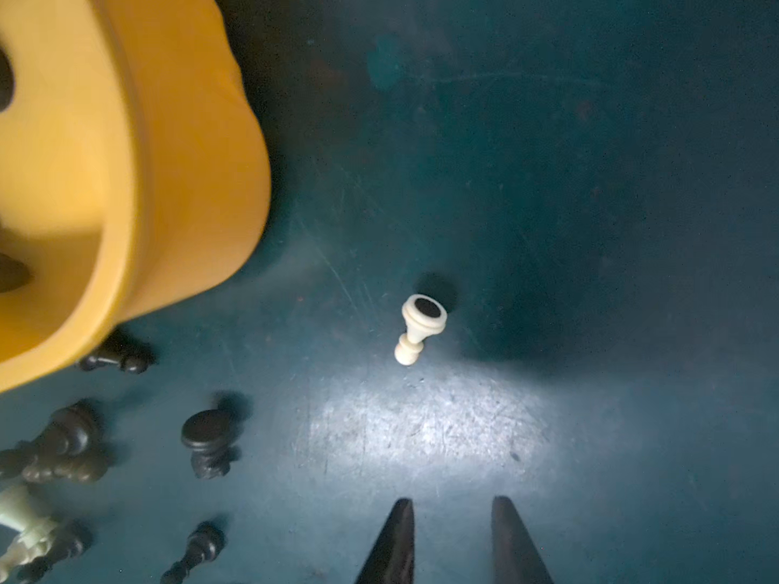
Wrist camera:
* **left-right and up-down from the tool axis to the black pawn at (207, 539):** 11 cm to the left; 7 cm down
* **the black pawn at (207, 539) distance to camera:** 17 cm
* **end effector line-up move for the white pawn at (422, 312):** 1 cm to the left; 3 cm up
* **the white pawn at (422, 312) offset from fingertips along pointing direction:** 5 cm
